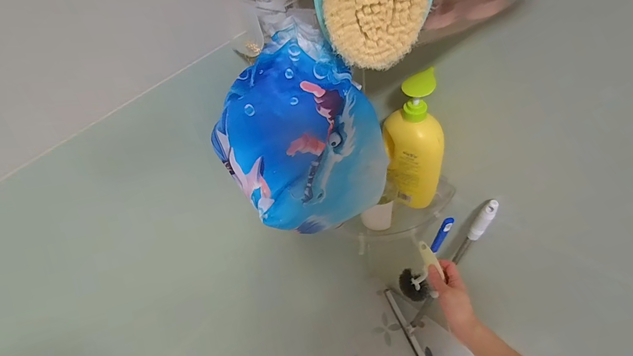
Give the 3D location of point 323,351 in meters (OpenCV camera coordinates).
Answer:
(0.027, 0.656, 1.132)

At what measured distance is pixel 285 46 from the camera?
0.245m

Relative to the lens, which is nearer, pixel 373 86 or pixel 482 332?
pixel 482 332

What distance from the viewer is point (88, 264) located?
697mm

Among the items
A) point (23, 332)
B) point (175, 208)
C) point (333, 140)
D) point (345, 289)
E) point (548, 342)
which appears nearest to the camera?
point (333, 140)

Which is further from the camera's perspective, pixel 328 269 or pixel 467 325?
pixel 328 269

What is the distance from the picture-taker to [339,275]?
49.67 inches

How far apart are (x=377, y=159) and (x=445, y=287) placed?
33.5 centimetres

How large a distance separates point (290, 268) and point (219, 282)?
282mm

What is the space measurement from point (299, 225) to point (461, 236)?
0.521 metres

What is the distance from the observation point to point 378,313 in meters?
1.191

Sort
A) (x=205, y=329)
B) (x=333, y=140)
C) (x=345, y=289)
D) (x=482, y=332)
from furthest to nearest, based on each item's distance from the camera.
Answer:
(x=345, y=289) > (x=205, y=329) > (x=482, y=332) > (x=333, y=140)

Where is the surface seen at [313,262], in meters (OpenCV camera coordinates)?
(-0.014, 0.356, 1.259)

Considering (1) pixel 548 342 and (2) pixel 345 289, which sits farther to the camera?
(2) pixel 345 289

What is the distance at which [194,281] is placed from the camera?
1.038 meters

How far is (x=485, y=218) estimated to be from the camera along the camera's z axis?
56.0cm

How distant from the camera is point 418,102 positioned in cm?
44.5

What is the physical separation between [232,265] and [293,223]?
99.1 cm

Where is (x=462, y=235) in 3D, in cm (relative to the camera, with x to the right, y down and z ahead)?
(32.3, 12.7, 66.0)

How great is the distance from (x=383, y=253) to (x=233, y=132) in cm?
114.2

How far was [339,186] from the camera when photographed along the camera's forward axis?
0.911ft

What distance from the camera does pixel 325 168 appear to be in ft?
0.846

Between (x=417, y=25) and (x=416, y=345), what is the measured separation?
1190 millimetres
